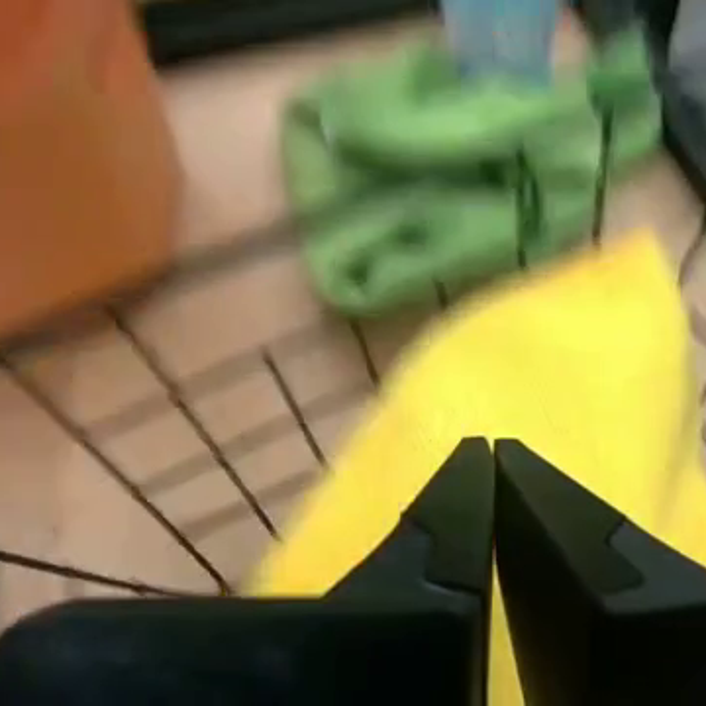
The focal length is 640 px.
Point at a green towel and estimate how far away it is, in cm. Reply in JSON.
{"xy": [404, 138], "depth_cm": 25.9}
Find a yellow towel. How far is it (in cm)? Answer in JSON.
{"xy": [554, 363], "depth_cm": 15.5}
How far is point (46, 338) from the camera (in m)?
0.27
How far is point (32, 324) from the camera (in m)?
0.26
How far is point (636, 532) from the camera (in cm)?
7.3
